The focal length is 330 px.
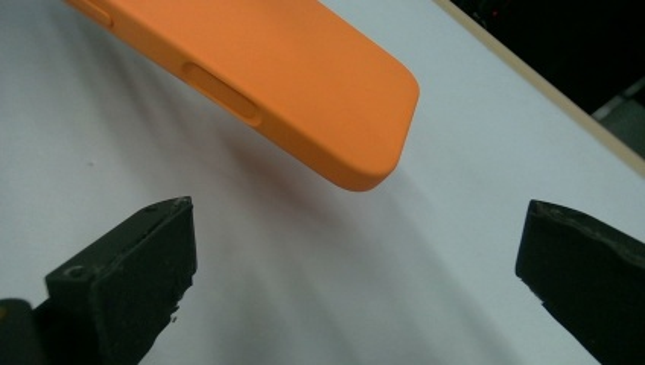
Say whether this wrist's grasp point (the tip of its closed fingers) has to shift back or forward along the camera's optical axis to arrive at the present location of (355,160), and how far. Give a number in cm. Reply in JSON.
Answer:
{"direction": "back", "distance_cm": 1.8}

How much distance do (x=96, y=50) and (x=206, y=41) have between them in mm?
136

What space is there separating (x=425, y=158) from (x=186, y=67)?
0.164 metres

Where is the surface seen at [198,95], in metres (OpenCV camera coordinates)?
(-0.071, -0.050, 0.189)

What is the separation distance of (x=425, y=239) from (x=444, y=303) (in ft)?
0.111

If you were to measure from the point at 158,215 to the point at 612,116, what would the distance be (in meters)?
1.657

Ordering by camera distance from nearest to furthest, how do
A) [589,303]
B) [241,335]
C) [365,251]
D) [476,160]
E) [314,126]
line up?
[589,303]
[314,126]
[241,335]
[365,251]
[476,160]

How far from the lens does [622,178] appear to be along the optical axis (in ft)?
0.907

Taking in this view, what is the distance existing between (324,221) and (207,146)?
72 millimetres

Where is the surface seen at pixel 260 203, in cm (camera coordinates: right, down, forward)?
(-3.0, 1.0, 16.2)

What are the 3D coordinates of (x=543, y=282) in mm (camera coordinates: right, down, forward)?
(50, 23, 74)

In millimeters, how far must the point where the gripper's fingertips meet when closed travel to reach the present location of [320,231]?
54

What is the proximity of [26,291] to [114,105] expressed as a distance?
3.71 inches

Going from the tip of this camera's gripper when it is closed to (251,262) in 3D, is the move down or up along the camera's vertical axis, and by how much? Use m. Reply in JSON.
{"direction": "down", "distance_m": 0.028}

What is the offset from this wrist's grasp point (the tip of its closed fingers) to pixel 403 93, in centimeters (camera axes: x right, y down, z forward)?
(2.2, -4.0, 1.3)

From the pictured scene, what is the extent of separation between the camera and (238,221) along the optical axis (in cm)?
15.3

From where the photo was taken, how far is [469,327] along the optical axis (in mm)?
156

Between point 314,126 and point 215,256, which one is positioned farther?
point 215,256

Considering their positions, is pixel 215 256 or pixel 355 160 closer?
pixel 355 160

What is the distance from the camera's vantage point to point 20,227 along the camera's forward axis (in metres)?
0.125

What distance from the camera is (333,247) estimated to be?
160 mm

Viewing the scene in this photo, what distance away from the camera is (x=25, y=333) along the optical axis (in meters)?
0.046

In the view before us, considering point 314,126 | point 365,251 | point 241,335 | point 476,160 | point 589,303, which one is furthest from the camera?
point 476,160

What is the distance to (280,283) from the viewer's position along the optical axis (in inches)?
5.60

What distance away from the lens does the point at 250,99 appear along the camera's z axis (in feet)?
0.295

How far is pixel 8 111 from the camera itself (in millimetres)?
150

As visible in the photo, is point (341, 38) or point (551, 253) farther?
point (341, 38)
